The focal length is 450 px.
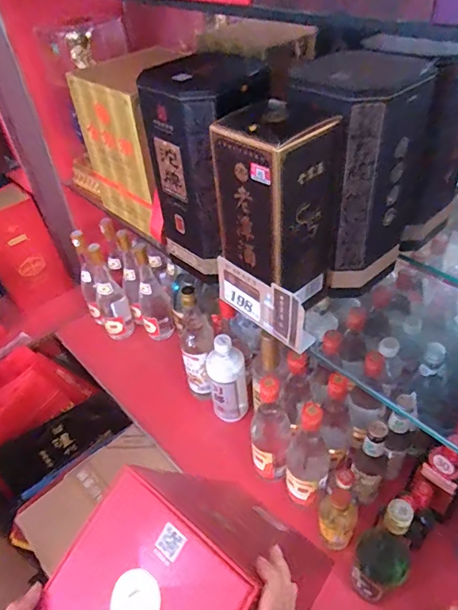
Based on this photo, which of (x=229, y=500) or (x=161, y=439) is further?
(x=161, y=439)

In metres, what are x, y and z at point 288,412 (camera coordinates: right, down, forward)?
(0.107, 0.194, 0.810)

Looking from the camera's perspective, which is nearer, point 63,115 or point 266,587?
point 266,587

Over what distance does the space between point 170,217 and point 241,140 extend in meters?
0.253

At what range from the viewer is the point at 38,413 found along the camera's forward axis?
1059mm

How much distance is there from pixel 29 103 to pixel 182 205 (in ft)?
1.862

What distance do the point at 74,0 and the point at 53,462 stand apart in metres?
0.961

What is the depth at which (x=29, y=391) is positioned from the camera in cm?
104.0

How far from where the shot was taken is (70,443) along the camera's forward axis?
1089 millimetres

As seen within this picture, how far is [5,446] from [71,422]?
146mm

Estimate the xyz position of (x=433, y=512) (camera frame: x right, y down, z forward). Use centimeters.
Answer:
(34.4, 34.8, 75.7)

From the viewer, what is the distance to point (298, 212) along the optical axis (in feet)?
1.704

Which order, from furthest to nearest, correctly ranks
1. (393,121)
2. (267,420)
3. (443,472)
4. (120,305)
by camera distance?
(120,305)
(267,420)
(443,472)
(393,121)

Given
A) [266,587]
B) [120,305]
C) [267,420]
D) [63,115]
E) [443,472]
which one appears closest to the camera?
[266,587]

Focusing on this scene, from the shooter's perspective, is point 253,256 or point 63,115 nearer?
point 253,256

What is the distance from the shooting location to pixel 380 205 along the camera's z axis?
1.895ft

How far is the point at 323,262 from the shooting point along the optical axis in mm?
596

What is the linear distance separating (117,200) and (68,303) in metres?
0.567

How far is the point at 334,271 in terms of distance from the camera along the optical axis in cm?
62.5

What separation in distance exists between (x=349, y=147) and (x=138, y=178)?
380 millimetres

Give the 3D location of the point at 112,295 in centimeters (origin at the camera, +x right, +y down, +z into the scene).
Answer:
(-29.6, -2.5, 114.6)

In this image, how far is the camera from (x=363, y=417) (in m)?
0.812

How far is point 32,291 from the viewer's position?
4.252 ft
